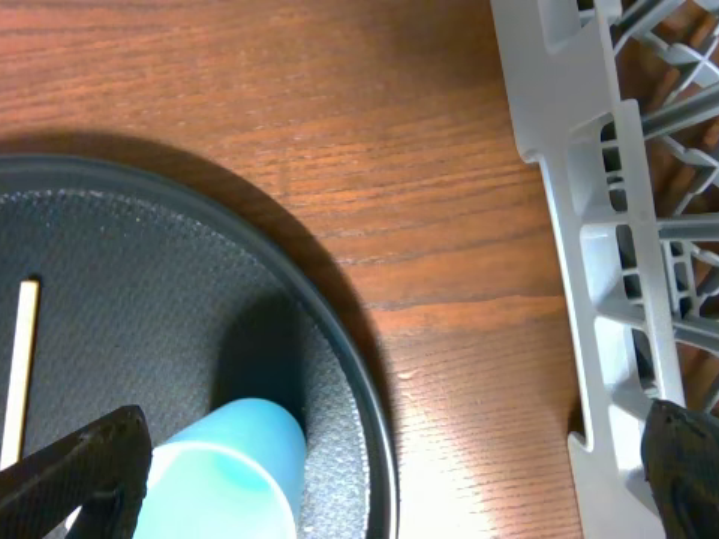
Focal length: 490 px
Tell me the distance from the viewpoint to the spot at (x=450, y=397).
[A] 13.7 cm [B] 27.0 cm
Answer: B
I'd like the distance from the camera to the spot at (x=89, y=222).
[A] 27.2 cm [B] 50.3 cm
Answer: A
What distance is the spot at (x=534, y=430) from the camera at?
[A] 57.8 cm [B] 26.9 cm [C] 12.5 cm
Answer: B
The spot at (x=465, y=321) to the spot at (x=457, y=174), how far?
[A] 8.1 cm [B] 5.2 cm
Answer: A
Range to the spot at (x=619, y=50)?
[A] 43.8 cm [B] 81.0 cm [C] 23.7 cm
Answer: C
Give the depth of the spot at (x=146, y=132) relative to the camera.
[A] 27.1 cm [B] 41.6 cm
Answer: A
I'd like to know the distance between the spot at (x=146, y=132) and the spot at (x=619, y=50).
[A] 47.7 cm [B] 13.4 cm [C] 7.1 cm [D] 25.3 cm
Answer: D
